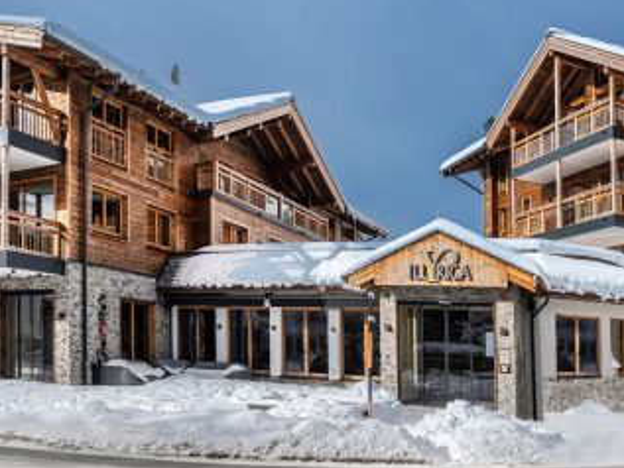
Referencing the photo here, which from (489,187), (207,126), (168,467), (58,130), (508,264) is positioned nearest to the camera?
(168,467)

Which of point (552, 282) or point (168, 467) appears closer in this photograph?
point (168, 467)

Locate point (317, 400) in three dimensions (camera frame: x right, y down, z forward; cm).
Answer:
(16, 387, 1949)

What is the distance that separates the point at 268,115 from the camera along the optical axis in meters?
33.5

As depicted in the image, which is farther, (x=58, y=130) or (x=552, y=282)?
(x=58, y=130)

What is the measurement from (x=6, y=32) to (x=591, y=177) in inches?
782

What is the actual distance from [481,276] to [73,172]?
503 inches

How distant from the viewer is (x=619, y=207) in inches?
1062

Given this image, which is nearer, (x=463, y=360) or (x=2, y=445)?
(x=2, y=445)

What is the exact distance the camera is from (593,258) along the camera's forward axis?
22581 millimetres

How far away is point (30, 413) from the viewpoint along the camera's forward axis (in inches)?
618

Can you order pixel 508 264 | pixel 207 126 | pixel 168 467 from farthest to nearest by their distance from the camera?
pixel 207 126 > pixel 508 264 > pixel 168 467

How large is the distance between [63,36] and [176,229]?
26.5 ft

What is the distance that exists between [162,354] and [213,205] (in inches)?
229

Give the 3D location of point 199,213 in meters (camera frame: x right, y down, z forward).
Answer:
(-3.96, -0.73, 30.70)

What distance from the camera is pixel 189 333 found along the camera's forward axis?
27939mm

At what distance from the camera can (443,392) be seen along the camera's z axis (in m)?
19.9

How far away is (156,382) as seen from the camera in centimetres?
2419

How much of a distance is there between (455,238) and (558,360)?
4.19 m

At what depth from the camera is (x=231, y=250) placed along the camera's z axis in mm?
27823

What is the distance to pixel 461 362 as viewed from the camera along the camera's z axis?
64.8ft

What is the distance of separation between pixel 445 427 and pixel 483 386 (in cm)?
454

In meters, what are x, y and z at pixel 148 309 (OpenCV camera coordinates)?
(-5.23, 2.47, 27.88)
